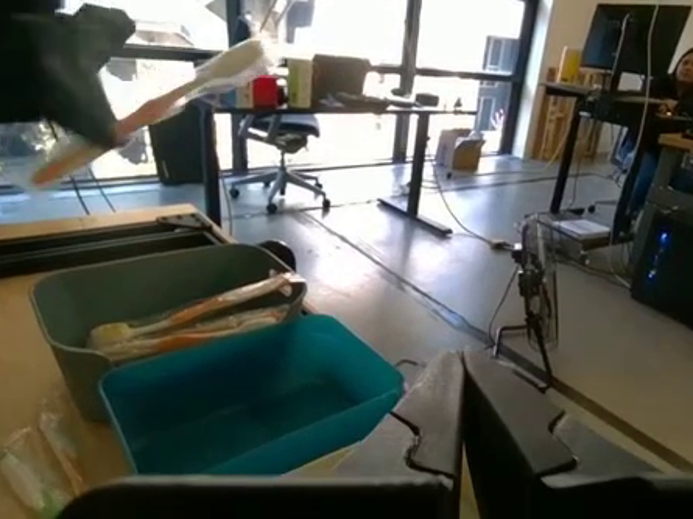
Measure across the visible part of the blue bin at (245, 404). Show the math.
Real size ~ 20.6 cm
Edge pixels: (120, 441), (394, 367)
Size in pixels = sqrt((394 - 120)**2 + (441 - 367)**2) = 284 px
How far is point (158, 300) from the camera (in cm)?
48.7
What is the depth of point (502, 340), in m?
2.17
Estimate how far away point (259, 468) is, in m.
0.29
